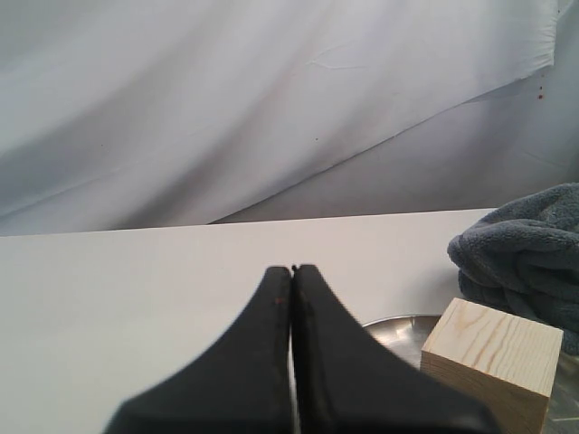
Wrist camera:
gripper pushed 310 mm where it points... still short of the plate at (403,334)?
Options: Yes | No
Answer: No
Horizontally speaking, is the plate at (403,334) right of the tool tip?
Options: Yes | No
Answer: Yes
